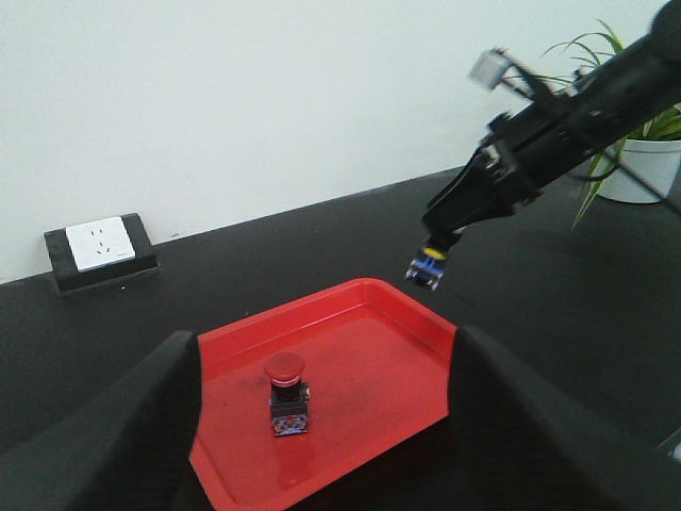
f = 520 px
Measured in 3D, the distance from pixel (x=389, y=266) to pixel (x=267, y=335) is 260 millimetres.
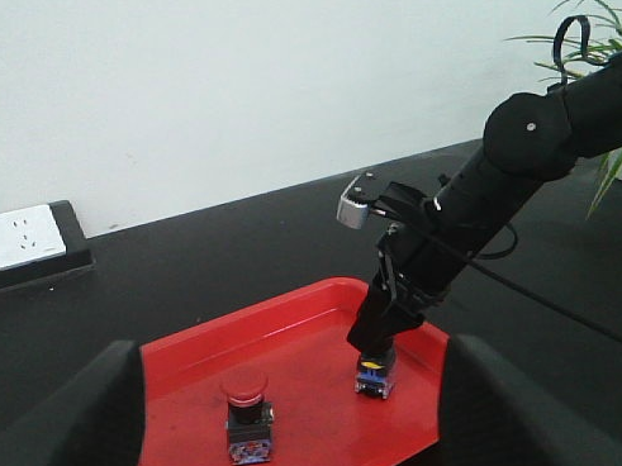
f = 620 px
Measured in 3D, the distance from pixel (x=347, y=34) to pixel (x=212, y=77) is 257 millimetres.
